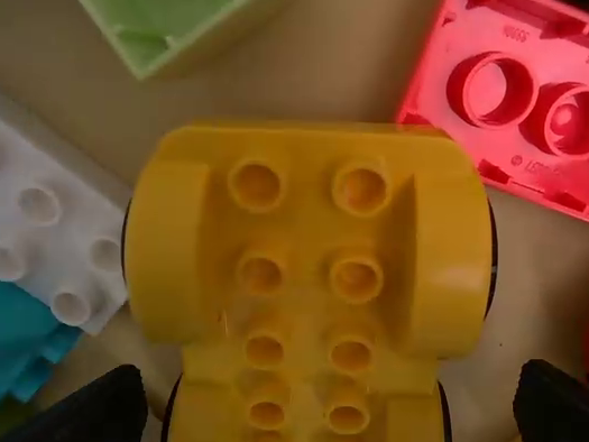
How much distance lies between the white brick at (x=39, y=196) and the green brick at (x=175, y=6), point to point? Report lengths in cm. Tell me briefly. The distance is about 4.8 cm.
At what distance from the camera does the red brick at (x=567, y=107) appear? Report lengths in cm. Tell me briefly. Roughly 8.0 cm from the viewpoint.
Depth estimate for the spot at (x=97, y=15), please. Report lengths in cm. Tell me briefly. The depth is 7.0 cm.
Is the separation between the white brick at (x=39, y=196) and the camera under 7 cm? No.
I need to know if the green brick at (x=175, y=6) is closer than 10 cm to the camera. Yes.
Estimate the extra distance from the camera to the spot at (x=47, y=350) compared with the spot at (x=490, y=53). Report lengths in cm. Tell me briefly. 3.2 cm, approximately.
